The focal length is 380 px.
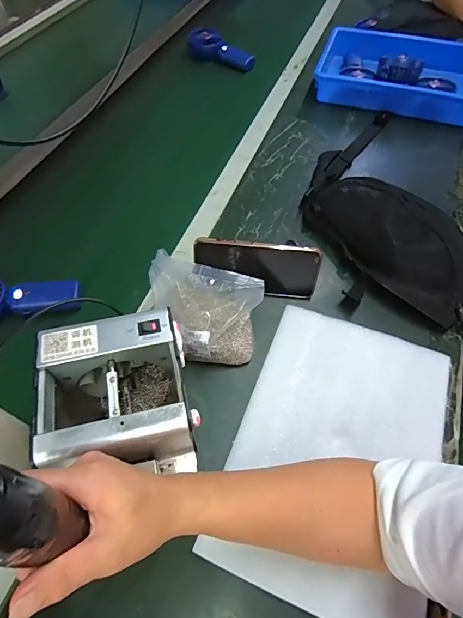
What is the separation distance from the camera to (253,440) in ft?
1.421

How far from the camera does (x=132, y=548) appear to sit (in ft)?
0.795

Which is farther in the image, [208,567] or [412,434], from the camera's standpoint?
[412,434]

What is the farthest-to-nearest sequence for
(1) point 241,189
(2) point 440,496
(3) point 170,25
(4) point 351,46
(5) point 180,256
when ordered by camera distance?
(3) point 170,25
(4) point 351,46
(1) point 241,189
(5) point 180,256
(2) point 440,496

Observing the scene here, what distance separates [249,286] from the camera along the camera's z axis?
43.6 centimetres

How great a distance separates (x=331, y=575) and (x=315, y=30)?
1215 millimetres

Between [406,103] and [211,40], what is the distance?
0.496 metres

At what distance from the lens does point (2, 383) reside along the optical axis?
523 millimetres

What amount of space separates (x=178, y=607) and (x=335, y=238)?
1.664 feet

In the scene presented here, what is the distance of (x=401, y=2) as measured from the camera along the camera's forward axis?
111.2 cm

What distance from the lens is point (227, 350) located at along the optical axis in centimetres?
47.1

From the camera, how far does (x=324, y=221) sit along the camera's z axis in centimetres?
60.6

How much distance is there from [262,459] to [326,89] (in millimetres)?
755

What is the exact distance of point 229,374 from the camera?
0.485 meters

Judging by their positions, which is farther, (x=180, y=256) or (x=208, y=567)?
(x=180, y=256)

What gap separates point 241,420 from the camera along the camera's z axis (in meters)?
0.451

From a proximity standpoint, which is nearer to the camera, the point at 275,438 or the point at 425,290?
the point at 275,438

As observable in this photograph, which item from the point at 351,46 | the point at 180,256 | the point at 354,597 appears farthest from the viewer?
the point at 351,46

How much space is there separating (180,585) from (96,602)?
0.079 m

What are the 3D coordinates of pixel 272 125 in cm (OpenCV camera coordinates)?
(8.3, -37.5, 77.1)

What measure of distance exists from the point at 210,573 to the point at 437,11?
142.2cm

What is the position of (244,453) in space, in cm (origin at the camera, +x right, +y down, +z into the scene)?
(1.5, 16.2, 42.4)

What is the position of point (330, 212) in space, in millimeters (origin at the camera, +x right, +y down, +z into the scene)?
(157, -153, 598)
